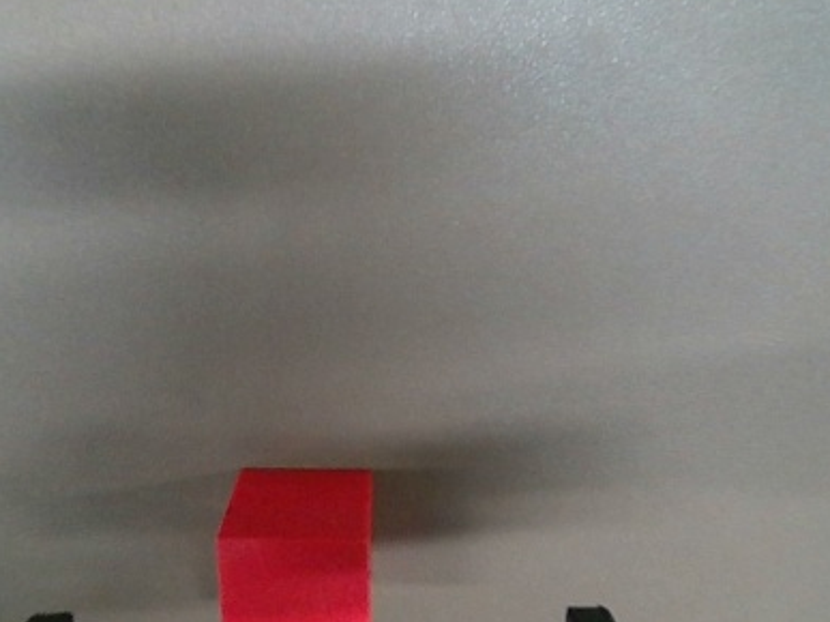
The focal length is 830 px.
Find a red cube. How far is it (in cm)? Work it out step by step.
Pixel: (294, 543)
Opposite edges: (219, 566), (369, 568)
Size in pixels = sqrt((369 - 219)^2 + (568 - 566)^2) = 150 px
True size: about 3.5 cm
Distance = focal length * true size / size in pixels = 830 * 3.5 / 150 = 19.4 cm
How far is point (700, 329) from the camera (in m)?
0.208
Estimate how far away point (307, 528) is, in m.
0.195
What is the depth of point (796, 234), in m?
0.201
